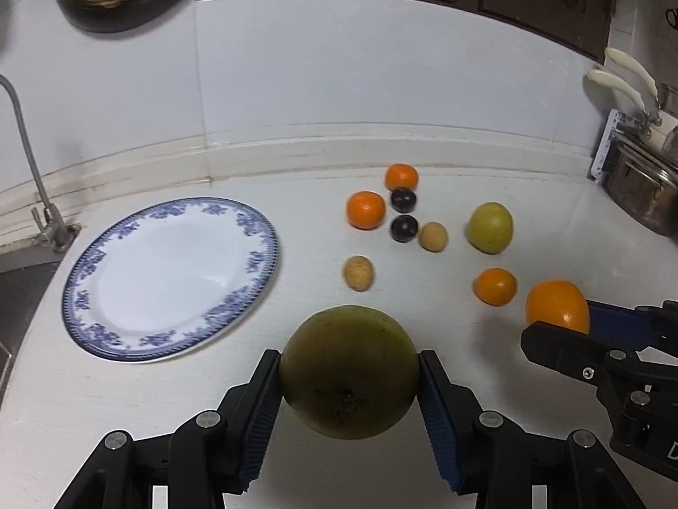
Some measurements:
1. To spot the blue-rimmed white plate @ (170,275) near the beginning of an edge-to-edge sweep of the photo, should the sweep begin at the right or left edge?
left
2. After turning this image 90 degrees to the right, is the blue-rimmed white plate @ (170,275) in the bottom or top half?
top
